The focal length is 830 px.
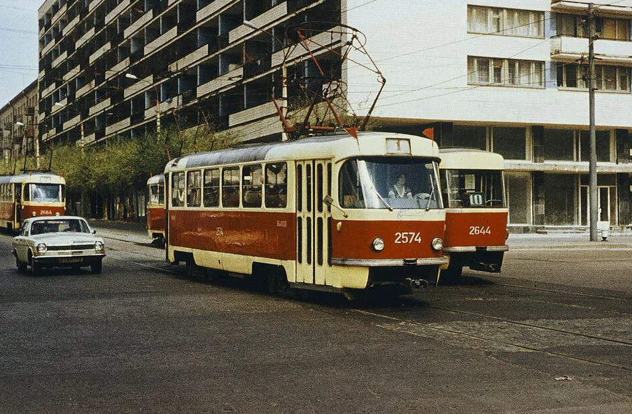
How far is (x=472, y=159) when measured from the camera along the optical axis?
18.4m

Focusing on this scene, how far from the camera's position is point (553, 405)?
696cm

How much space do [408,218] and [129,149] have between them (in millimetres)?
47777

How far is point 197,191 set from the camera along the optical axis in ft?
61.9

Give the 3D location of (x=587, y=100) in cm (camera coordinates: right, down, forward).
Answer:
(1437, -567, 4399)

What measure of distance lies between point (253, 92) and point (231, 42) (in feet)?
13.8

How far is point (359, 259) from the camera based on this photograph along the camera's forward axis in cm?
1302

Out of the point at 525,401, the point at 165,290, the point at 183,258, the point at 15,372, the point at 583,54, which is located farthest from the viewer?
the point at 583,54

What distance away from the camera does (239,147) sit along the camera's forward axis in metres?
17.5

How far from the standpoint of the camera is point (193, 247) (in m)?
19.0

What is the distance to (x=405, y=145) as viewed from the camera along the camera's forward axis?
13.7m

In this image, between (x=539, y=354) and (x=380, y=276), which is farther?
(x=380, y=276)

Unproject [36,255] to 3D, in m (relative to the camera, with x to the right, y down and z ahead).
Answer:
(-6.66, 1.15, 19.94)

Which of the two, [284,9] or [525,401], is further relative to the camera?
[284,9]

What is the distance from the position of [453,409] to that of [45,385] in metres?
3.80

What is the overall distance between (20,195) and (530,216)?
2631 cm

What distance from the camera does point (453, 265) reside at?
18.3 metres

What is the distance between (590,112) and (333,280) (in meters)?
24.0

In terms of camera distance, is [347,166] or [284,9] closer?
[347,166]

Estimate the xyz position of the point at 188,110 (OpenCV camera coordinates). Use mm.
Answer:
(-9243, -6982, 60366)

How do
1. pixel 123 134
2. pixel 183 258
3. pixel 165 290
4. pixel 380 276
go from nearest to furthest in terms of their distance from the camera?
1. pixel 380 276
2. pixel 165 290
3. pixel 183 258
4. pixel 123 134

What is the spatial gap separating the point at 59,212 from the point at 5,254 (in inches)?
453

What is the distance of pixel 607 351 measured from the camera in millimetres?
9593
